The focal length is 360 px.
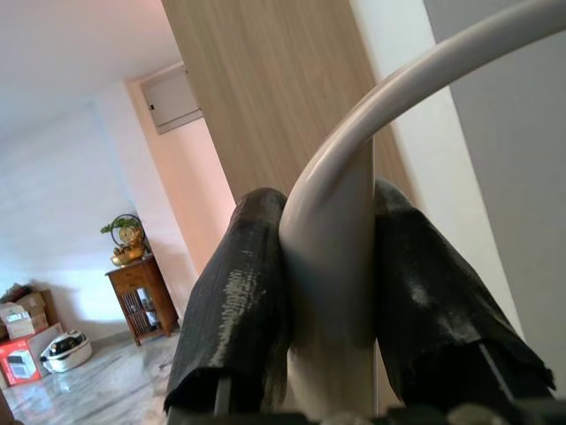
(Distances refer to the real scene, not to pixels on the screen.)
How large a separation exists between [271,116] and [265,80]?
9.1 cm

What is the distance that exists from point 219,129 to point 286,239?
3.041 feet

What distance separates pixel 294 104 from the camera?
3.008 ft

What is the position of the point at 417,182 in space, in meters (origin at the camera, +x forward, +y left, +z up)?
(0.861, -0.319, 0.058)

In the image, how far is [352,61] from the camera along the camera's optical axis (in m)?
0.880

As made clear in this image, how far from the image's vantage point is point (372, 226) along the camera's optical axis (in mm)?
67

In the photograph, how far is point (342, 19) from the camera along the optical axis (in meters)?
0.865

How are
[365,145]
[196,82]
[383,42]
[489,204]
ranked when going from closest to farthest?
[365,145] → [489,204] → [383,42] → [196,82]

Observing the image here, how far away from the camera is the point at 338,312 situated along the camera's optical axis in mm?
71

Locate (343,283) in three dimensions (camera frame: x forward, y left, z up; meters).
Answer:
(0.068, -0.011, -0.014)

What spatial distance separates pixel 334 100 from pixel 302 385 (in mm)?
885

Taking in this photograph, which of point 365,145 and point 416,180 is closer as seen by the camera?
point 365,145

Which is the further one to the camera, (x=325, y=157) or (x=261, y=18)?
(x=261, y=18)

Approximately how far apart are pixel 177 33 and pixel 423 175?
71.7 centimetres

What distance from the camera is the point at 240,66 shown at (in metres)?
0.918

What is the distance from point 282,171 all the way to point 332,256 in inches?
35.01

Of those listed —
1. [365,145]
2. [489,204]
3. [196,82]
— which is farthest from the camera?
[196,82]

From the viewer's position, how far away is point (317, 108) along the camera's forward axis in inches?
35.81

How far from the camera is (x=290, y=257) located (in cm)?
6.7

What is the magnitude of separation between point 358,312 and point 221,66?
0.951m

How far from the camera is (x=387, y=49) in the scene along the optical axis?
72.6cm

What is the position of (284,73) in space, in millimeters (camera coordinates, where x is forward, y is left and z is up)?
(907, 0, 335)
